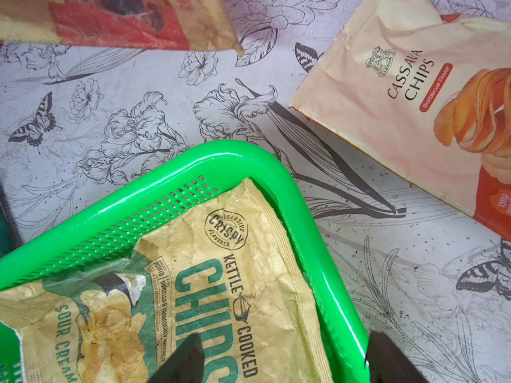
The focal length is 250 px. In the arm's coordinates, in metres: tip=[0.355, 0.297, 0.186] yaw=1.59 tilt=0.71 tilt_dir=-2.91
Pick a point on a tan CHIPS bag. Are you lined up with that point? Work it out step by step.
Tan CHIPS bag: pixel (209, 278)
Going straight down, the gripper lands at: (315, 300)
Offset right in the picture: about -0.109 m
Offset up in the picture: about 0.016 m
Picture right, in the arm's axes = (cos(yaw), sin(yaw)) = (cos(1.59), sin(1.59)) = (-0.019, 1.000)
Picture up, in the arm's axes = (-sin(yaw), cos(yaw)) = (-1.000, -0.019)
Move = offset right * picture right + offset up * picture up = -0.109 * (-0.019, 1.000) + 0.016 * (-1.000, -0.019) = (-0.014, -0.109) m
Target = tip + move = (0.355, 0.297) + (-0.014, -0.109) = (0.341, 0.188) m
Length of the move = sqrt((-0.014)^2 + (-0.109)^2) = 0.110 m
Lined up (within 0.02 m)? 0.110 >= 0.02, so no
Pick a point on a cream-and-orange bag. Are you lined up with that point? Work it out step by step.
Cream-and-orange bag: pixel (505, 118)
Going straight down, the gripper lands at: (315, 300)
Offset right in the picture: about 0.182 m
Offset up in the picture: about 0.159 m
Picture right, in the arm's axes = (cos(yaw), sin(yaw)) = (cos(1.59), sin(1.59)) = (-0.019, 1.000)
Picture up, in the arm's axes = (-sin(yaw), cos(yaw)) = (-1.000, -0.019)
Move = offset right * picture right + offset up * picture up = 0.182 * (-0.019, 1.000) + 0.159 * (-1.000, -0.019) = (-0.162, 0.179) m
Target = tip + move = (0.355, 0.297) + (-0.162, 0.179) = (0.193, 0.476) m
Length of the move = sqrt((-0.162)^2 + 0.179^2) = 0.241 m
Lined up (within 0.02 m)? 0.241 >= 0.02, so no
